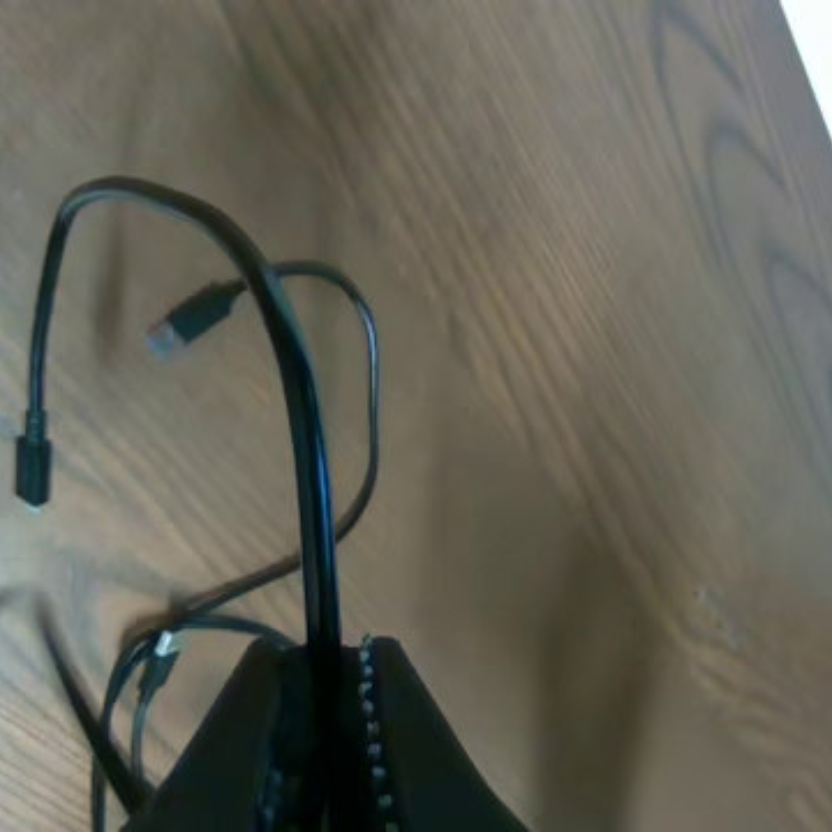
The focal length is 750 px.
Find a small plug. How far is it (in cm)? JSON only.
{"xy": [35, 449], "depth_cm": 32.2}
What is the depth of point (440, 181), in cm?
39.7
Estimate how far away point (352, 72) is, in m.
0.364
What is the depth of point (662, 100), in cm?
46.2
